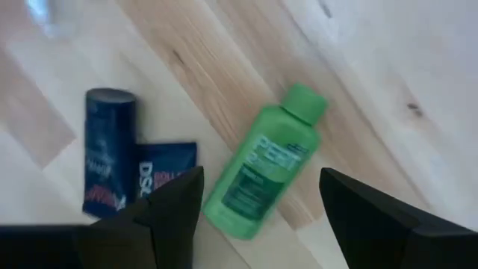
Input: Which way across the photo must the navy shave-butter tube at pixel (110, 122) be dragged so that it reaches the cap at pixel (304, 104)? Answer right or left.
Output: right
Input: Imagine someone sliding the navy shave-butter tube over to the bright green travel bottle. Right or left, in the image?
Output: right
Input: In the camera frame, which vertical direction should the end effector take to move toward the navy shave-butter tube: up or down?
Output: up
Input: i'm wondering: would 40 mm forward take the fingertips past the bright green travel bottle?
Output: yep
